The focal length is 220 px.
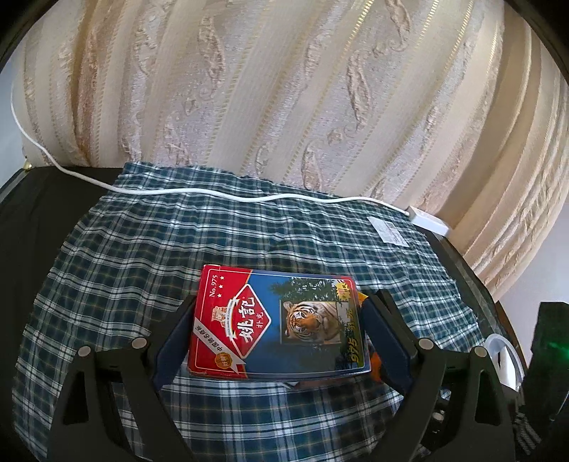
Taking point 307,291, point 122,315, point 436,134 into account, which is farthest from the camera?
point 436,134

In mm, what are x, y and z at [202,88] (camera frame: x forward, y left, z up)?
(259, 117, 226)

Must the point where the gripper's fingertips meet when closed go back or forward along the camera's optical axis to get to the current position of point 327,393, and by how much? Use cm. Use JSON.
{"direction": "forward", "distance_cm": 2.4}

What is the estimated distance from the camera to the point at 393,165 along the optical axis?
388 millimetres

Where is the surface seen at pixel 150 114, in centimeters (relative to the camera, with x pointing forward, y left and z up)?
(27.3, 21.5, 20.4)

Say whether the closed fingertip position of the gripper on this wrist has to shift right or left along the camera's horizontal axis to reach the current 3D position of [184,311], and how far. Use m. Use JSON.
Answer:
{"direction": "left", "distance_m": 0.045}

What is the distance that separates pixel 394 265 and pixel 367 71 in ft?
1.078

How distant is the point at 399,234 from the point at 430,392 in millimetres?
430

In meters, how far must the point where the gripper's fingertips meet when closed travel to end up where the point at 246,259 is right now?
0.123

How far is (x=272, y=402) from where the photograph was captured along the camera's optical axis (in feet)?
0.453

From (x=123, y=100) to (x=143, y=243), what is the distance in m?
0.238

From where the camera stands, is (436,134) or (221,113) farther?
(436,134)

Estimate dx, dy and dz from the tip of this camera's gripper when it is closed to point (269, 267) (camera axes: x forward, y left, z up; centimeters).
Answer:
(11.3, 1.2, 0.2)

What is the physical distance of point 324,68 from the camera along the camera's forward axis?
0.265 meters

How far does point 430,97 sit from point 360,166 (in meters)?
0.209

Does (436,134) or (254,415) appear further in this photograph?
(436,134)

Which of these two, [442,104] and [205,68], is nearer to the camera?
[205,68]

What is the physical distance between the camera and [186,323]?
3.50 inches

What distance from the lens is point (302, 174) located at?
40.5 centimetres

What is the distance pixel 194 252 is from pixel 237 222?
0.081 metres

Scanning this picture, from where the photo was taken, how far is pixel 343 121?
12.96 inches

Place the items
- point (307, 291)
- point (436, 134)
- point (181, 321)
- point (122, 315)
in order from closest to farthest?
point (181, 321), point (307, 291), point (122, 315), point (436, 134)

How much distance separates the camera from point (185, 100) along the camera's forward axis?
0.269m

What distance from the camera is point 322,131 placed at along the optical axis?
34.4 cm

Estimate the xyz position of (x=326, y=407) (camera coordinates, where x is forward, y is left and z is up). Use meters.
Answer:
(0.143, -0.040, -0.146)

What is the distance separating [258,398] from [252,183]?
33.6 centimetres

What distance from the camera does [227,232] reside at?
27.0 centimetres
